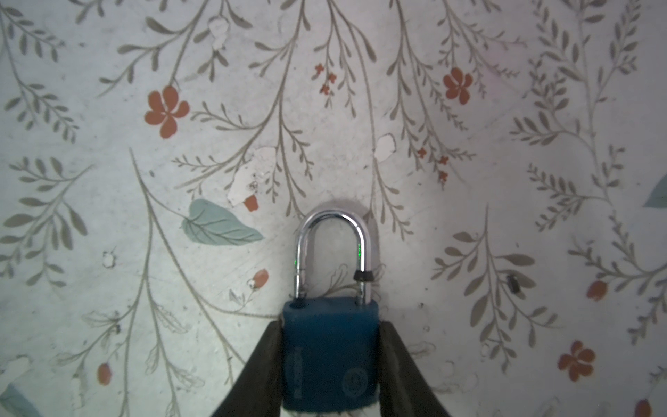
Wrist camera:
**Question:** distance camera the chrome shackle at (x=332, y=216)
Measure in cm. Format: JSON
**Answer:** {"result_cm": 9.7}

**Question:** The blue padlock at (x=330, y=357) is less than 3.8 centimeters from camera, true? Format: JSON
**Answer:** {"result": false}

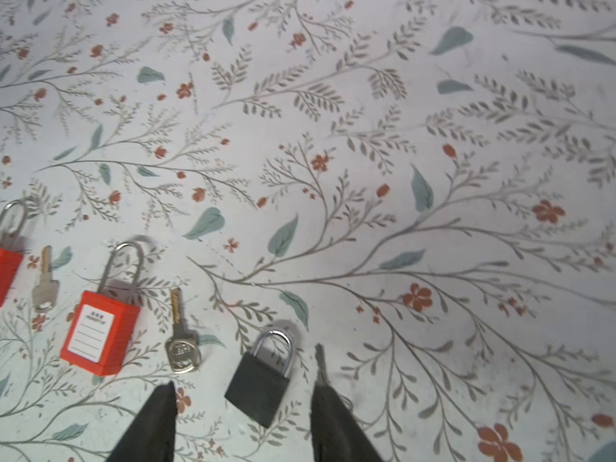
**Question:** distance camera the black lock at (x=257, y=390)
Measure in cm. Format: JSON
**Answer:** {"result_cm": 19.4}

**Question:** Pixel (x=477, y=442) is less than 10 centimeters from camera, true? Format: JSON
**Answer:** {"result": false}

